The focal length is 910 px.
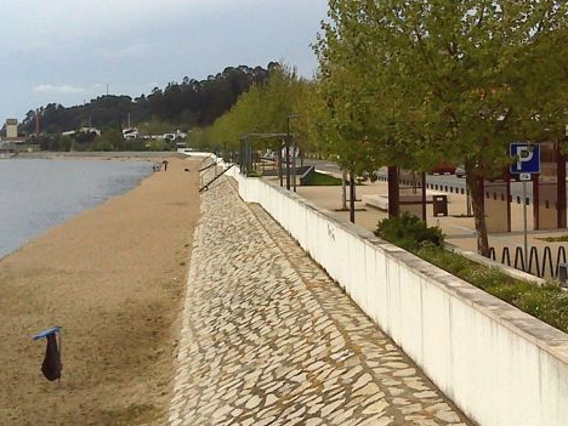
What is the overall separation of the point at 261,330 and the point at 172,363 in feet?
7.74

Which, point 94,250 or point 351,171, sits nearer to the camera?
point 351,171

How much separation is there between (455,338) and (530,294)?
2.93 feet

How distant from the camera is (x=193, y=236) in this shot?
1505 inches

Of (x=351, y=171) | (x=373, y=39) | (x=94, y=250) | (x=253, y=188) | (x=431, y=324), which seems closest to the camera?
(x=431, y=324)

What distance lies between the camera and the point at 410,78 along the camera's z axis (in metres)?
14.8

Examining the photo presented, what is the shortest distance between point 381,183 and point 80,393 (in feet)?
126

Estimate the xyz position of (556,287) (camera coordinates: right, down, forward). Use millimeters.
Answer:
(2736, 741, 9225)

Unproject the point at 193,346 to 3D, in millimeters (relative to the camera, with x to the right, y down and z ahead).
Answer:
(-1616, 2379, 16415)

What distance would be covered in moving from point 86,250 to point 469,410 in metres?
29.0

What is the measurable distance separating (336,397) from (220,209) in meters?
33.5

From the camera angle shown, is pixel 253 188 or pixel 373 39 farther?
pixel 253 188

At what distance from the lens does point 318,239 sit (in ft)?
60.4

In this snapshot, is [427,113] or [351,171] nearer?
[427,113]

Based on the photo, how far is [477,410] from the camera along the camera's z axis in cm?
753

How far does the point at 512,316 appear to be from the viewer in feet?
23.6

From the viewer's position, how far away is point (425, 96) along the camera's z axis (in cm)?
1501

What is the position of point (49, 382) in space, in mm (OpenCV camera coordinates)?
(-4012, 2896, 15713)

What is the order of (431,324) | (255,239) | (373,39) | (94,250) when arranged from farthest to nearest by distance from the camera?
(94,250) > (255,239) > (373,39) > (431,324)

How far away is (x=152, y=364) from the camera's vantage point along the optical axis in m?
16.6

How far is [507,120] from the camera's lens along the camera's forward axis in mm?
15208

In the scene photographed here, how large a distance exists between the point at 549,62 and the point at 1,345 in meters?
12.2

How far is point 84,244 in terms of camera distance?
124ft
